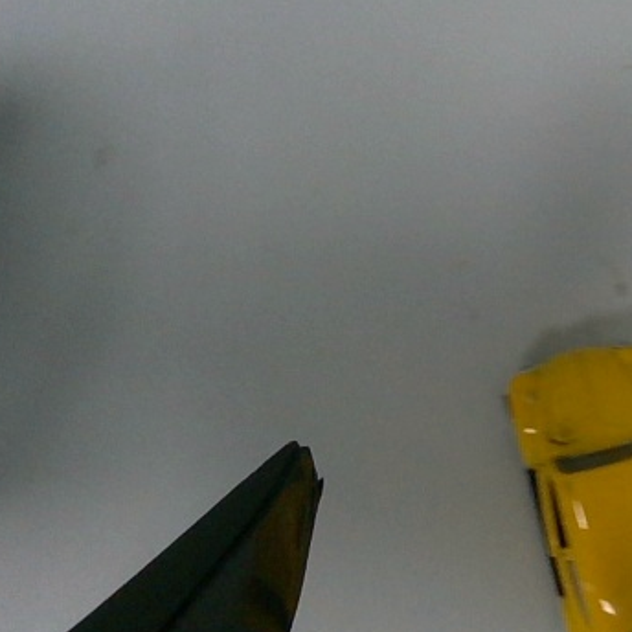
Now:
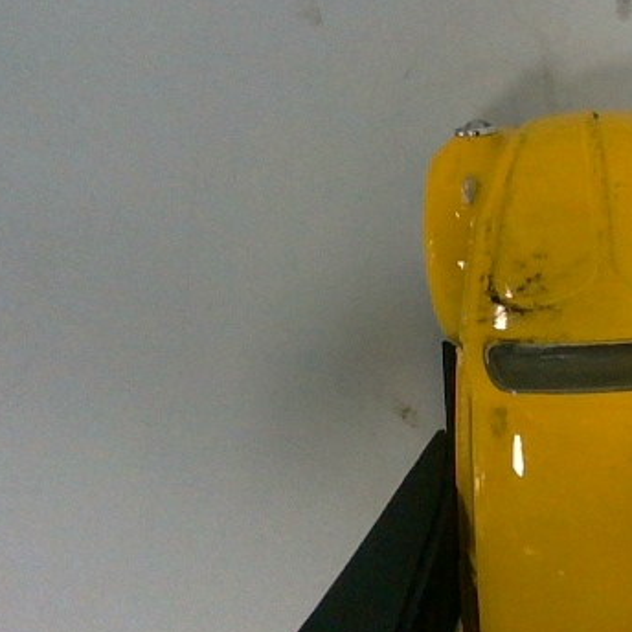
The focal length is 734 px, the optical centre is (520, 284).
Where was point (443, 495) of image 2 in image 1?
on the gripper
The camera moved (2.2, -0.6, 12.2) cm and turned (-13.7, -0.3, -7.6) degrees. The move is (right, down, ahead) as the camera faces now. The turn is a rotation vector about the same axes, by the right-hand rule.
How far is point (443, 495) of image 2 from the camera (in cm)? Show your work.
Match in image 1: it moves with the camera, so can't triangulate
Estimated depth ~ 8.3 cm
